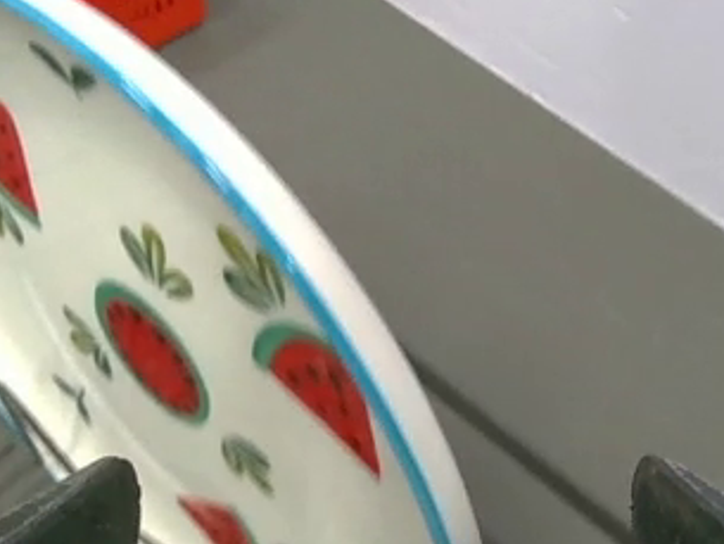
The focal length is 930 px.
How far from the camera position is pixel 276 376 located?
18.7 centimetres

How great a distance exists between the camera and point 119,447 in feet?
0.918

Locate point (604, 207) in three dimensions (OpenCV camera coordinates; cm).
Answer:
(10.6, -2.8, 40.6)

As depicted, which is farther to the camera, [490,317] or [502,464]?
[490,317]

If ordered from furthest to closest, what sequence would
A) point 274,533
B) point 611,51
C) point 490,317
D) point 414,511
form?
point 611,51 → point 490,317 → point 274,533 → point 414,511

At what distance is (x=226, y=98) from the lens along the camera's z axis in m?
0.419

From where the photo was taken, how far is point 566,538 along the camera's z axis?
32.2 centimetres

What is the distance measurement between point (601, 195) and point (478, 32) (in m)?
0.097

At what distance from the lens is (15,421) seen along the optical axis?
11.92 inches

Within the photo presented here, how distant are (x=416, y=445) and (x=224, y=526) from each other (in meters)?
0.133

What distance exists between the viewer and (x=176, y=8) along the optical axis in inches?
16.63

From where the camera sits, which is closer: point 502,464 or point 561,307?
point 502,464

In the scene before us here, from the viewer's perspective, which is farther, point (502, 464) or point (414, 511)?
point (502, 464)

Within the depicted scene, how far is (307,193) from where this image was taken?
394mm

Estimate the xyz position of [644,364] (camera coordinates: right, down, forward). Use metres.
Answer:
(0.113, 0.037, 0.365)

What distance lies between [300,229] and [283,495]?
10.0 cm

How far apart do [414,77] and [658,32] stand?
0.371ft

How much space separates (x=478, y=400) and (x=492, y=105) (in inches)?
5.93

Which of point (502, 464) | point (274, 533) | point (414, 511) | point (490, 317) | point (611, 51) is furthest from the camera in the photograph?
point (611, 51)

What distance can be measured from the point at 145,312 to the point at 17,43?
0.064 m

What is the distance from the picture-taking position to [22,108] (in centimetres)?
19.8

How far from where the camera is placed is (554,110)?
43.4 cm

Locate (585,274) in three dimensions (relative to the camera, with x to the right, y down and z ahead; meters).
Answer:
(0.093, 0.001, 0.386)
